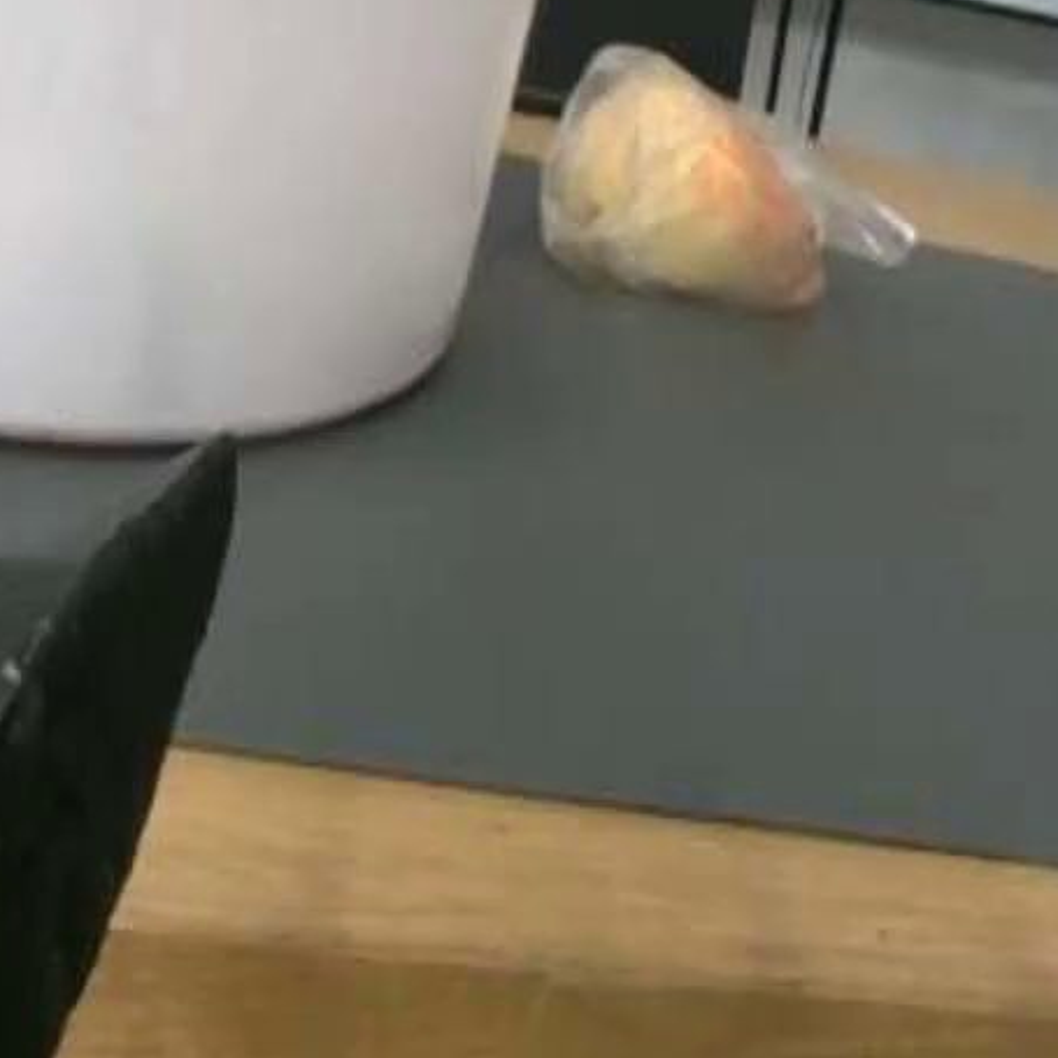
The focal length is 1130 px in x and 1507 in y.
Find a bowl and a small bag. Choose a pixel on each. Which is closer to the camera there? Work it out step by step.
Bowl: pixel (47, 108), depth ≈ 19.0 cm
Small bag: pixel (684, 215), depth ≈ 37.0 cm
Compare the depths: 19.0 < 37.0
Closer to the camera: bowl
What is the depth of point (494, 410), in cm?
28.6
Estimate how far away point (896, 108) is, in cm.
322.4
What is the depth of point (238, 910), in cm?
15.0
